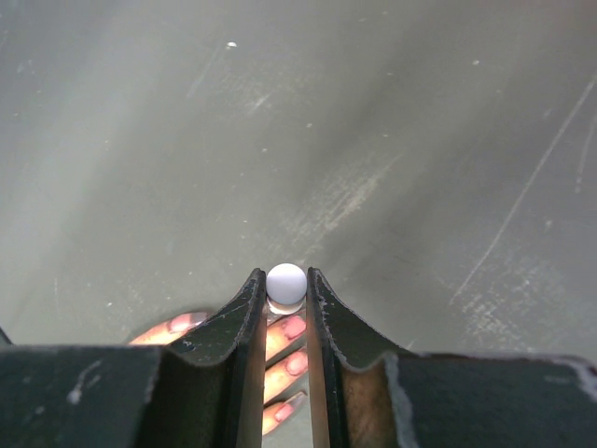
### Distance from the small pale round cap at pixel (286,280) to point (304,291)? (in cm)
0.8 cm.

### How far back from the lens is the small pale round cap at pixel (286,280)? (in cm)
13.3 cm.

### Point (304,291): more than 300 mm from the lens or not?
No.

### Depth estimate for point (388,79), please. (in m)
0.173 m.

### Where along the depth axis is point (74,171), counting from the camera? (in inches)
9.7 in.

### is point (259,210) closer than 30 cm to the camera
Yes.

